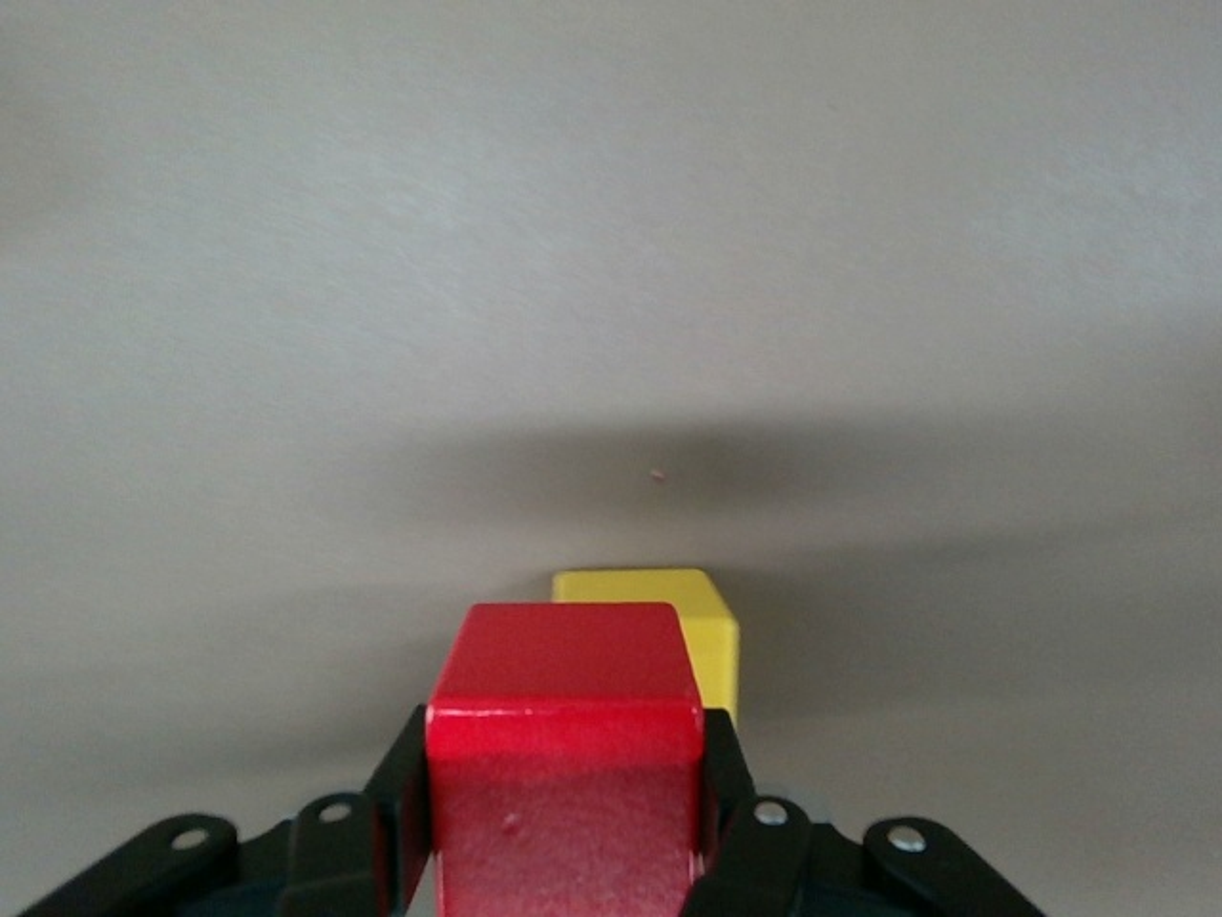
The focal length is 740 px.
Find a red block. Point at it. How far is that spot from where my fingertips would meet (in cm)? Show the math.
Where the fingertips would meet: pixel (570, 746), depth ≈ 16.4 cm
Red block: pixel (566, 717), depth ≈ 13.3 cm
Ahead = object depth − fingertip depth = 13.3 − 16.4 = -3.1 cm
Right of the fingertips ≈ 0.1 cm
Down from the fingertips ≈ -1.7 cm
Distance = √(ahead² + right² + down²) = √((-3.1)² + 0.1² + (-1.7)²) = 3.5 cm
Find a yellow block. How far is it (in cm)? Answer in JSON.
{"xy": [711, 629], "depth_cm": 20.8}
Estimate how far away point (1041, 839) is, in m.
0.275
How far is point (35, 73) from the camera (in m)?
0.212
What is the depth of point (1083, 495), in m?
0.252
